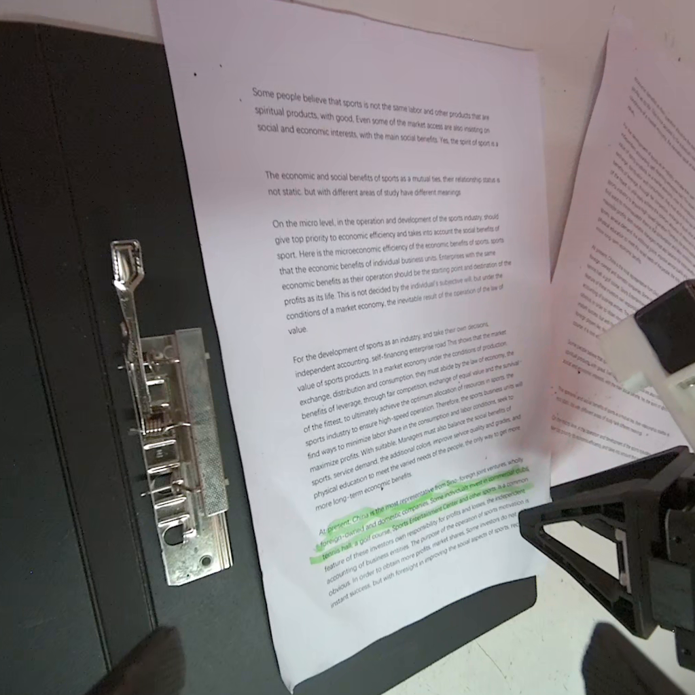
Q: Sorting the image centre and the silver metal clip bar by x ascending, which comes first, the object or the centre?
A: The object
Q: To approach the silver metal clip bar from the side away from the green highlighted passage, do I come in from the right or left, in the camera view?
A: Left
Q: If y coordinates were measured upward from the bottom edge of the photo, which of the silver metal clip bar or the green highlighted passage would have the larger y?
A: The silver metal clip bar
